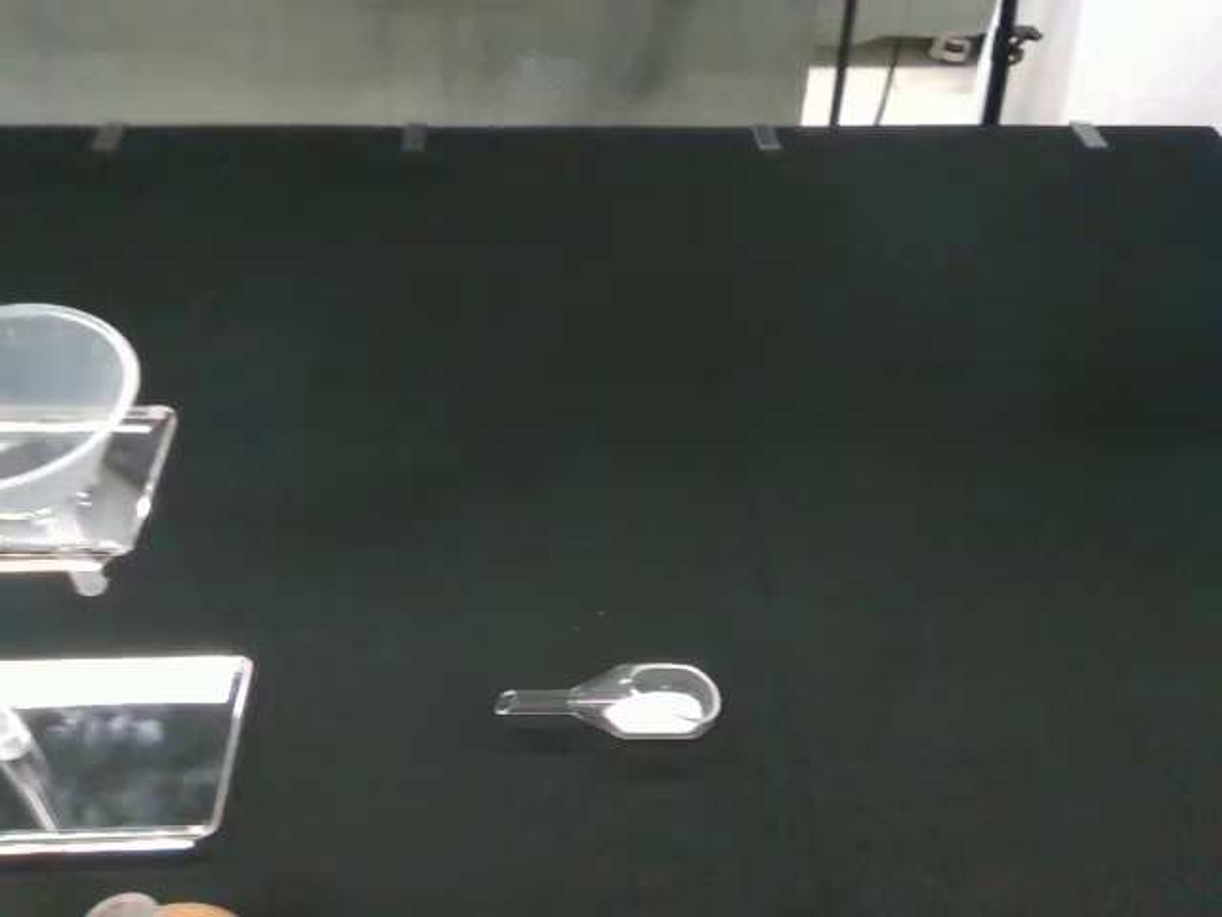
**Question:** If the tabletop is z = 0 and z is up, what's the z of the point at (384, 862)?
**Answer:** 0.0 centimetres

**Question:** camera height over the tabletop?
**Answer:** 48.0 centimetres

